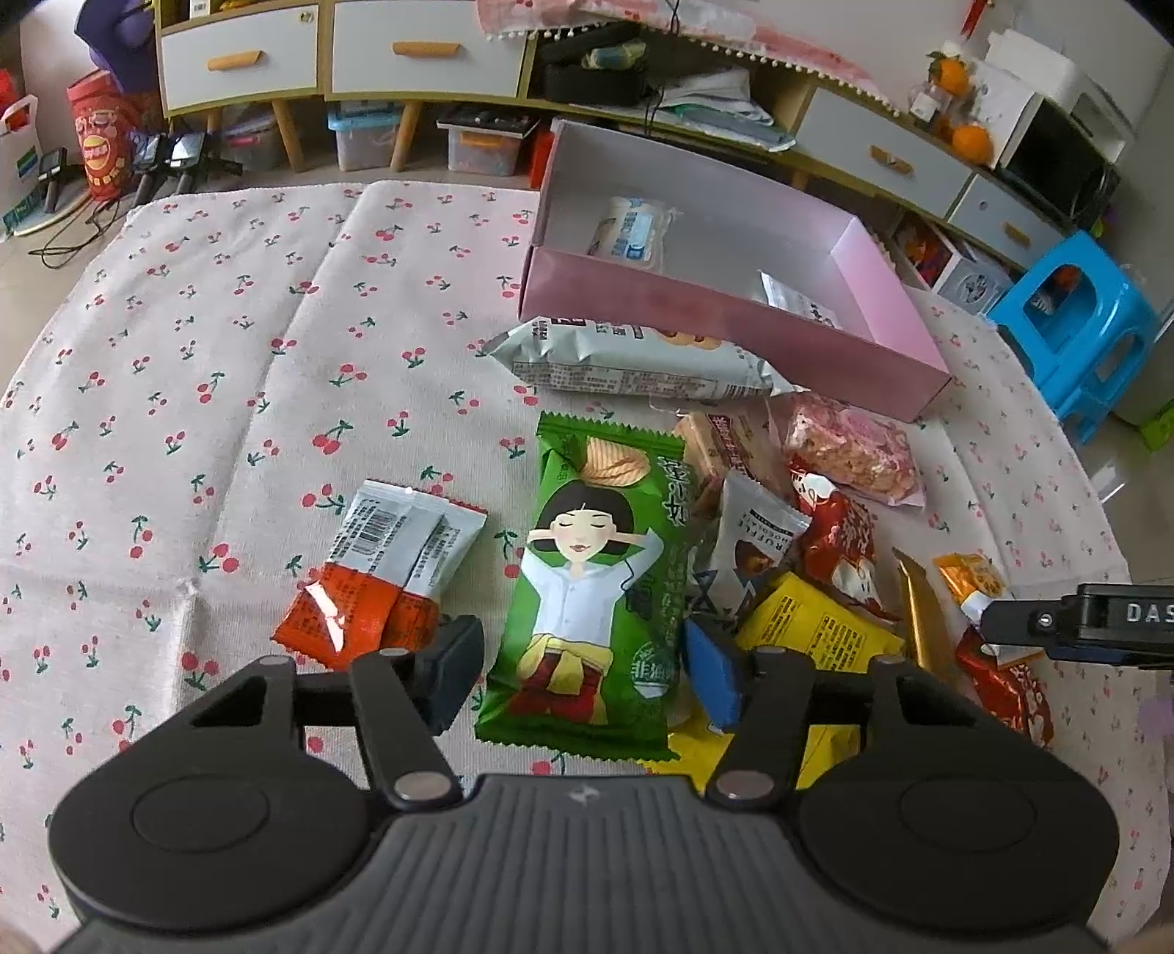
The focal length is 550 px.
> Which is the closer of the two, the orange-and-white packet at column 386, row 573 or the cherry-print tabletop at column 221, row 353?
orange-and-white packet
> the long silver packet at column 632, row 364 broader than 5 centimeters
no
